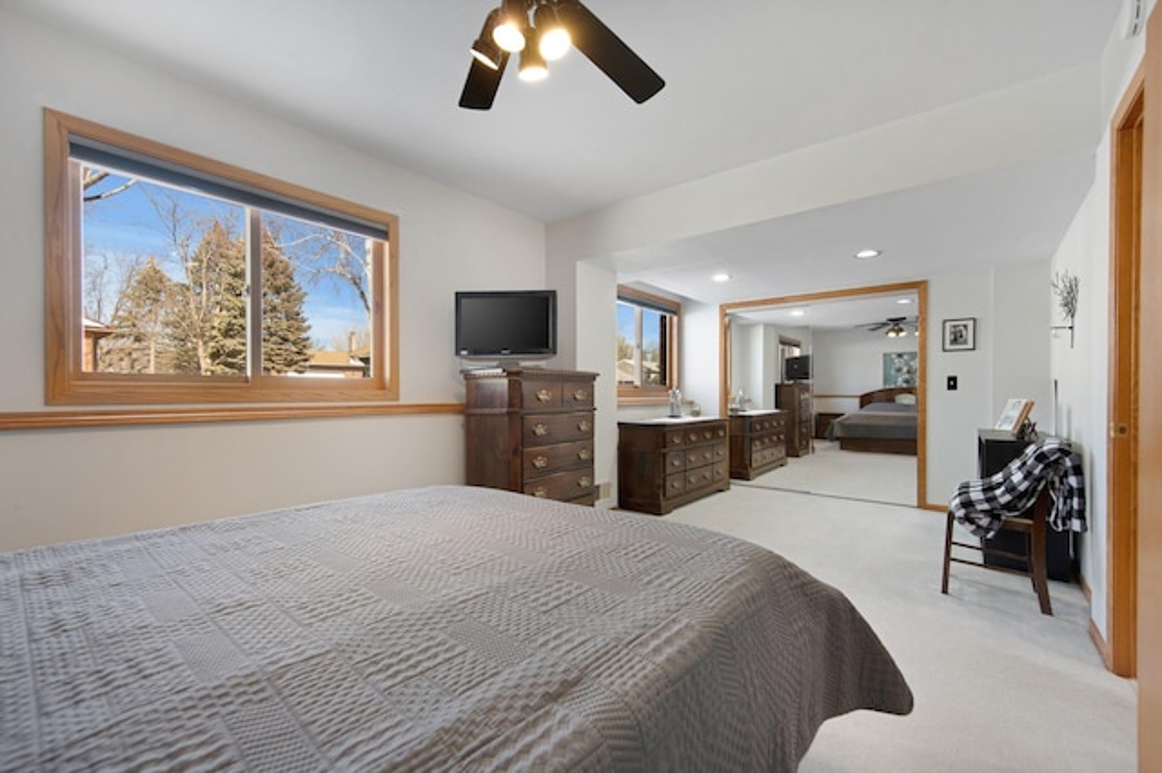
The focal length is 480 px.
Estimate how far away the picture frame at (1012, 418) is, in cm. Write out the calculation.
Edges: (1023, 398), (1006, 432)
Real size ≈ 27.0 cm
Apparent size = √((1023 - 1006)² + (432 - 398)²) = 38 px
Depth = focal length · real size / apparent size = 480 · 27.0 / 38 = 341.1 cm
